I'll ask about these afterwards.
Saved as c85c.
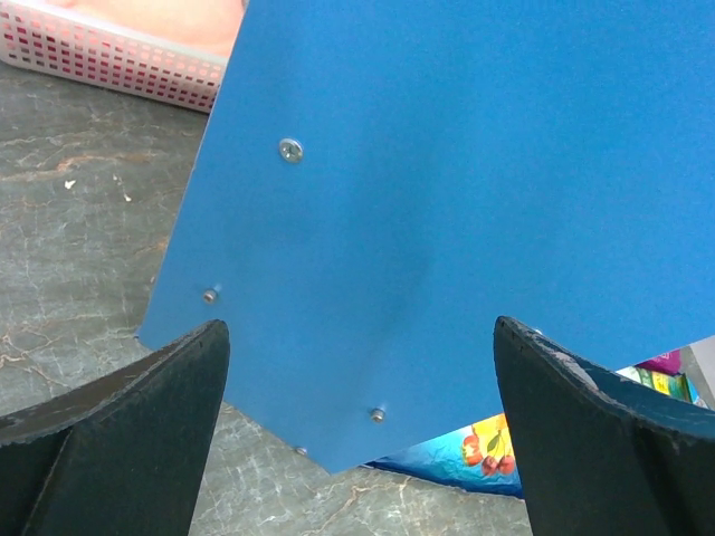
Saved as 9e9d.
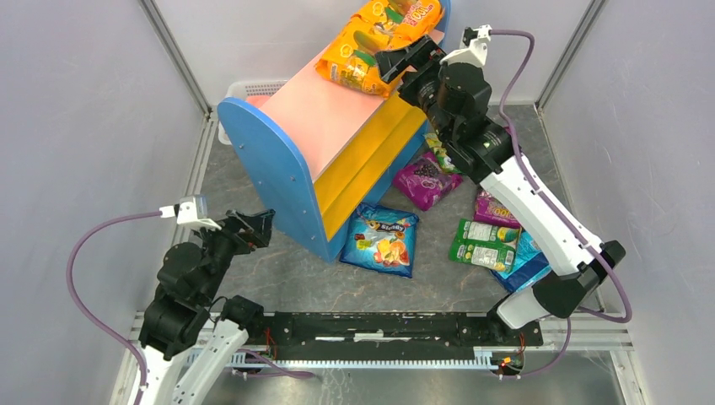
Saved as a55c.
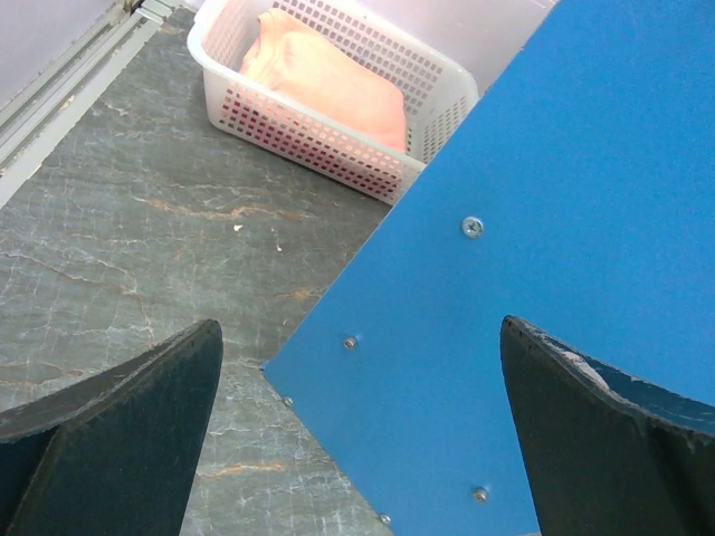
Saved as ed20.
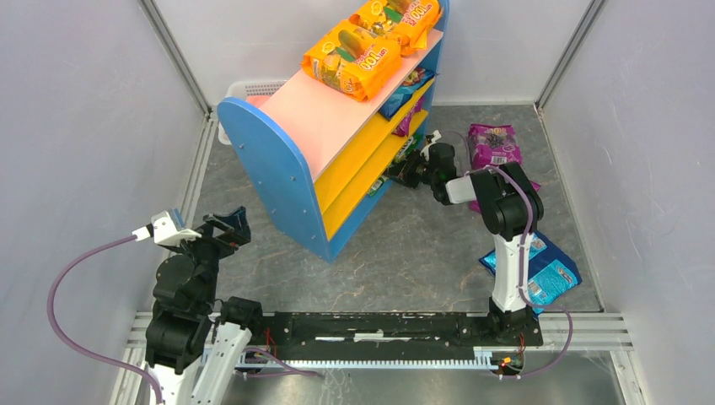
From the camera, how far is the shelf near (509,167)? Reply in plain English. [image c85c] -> The z-distance from the camera to the shelf near (509,167) is 0.159 m.
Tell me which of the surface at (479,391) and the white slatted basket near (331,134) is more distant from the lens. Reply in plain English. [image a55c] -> Comparing the white slatted basket near (331,134) and the surface at (479,391), the more distant object is the white slatted basket near (331,134).
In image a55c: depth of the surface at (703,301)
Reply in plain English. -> The distance from the camera to the surface at (703,301) is 0.175 m.
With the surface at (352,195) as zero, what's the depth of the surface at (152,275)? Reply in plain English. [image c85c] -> The range offset of the surface at (152,275) beyond the surface at (352,195) is 0.228 m.
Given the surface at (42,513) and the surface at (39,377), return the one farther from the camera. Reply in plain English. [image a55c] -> Of the surface at (42,513) and the surface at (39,377), the more distant from the viewpoint is the surface at (39,377).
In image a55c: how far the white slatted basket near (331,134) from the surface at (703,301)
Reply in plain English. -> The surface at (703,301) lies at a distance from the white slatted basket near (331,134) of about 0.414 m.
